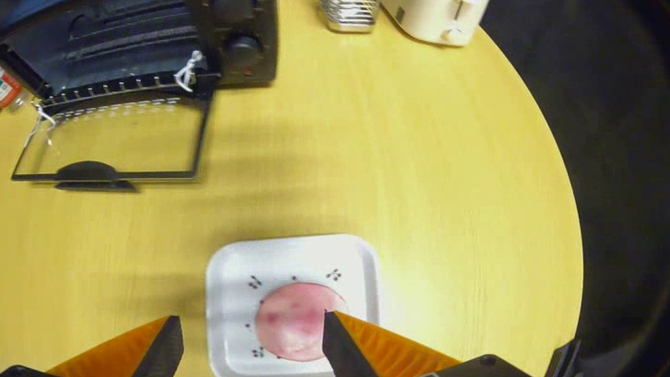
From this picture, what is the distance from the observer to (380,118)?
1.112 ft

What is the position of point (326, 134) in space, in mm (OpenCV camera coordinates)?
(-7, -68, 323)

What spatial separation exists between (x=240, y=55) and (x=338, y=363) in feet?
0.982

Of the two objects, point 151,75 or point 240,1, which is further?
point 151,75

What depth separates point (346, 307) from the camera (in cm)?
25.2

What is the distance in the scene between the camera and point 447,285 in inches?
10.87

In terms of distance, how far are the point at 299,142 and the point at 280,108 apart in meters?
0.057

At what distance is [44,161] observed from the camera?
26.4 centimetres

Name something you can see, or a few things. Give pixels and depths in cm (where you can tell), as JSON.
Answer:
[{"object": "white square plate", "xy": [240, 286], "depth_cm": 25.2}, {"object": "black toaster oven", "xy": [170, 9]}, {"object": "wire utensil holder", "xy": [348, 0]}, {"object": "round wooden table", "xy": [438, 157], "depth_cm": 32.7}]

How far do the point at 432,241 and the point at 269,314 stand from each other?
17.7cm

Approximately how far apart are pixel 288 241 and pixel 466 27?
17.48 inches

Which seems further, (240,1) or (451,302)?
(451,302)

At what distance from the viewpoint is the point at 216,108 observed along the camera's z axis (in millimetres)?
322

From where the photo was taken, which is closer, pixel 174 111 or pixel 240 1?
pixel 240 1

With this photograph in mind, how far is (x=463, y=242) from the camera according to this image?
0.294 meters

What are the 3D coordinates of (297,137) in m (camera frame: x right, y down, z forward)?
(-0.040, -0.063, 0.318)

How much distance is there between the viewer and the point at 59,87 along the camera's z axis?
262 millimetres

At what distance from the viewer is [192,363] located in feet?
0.713
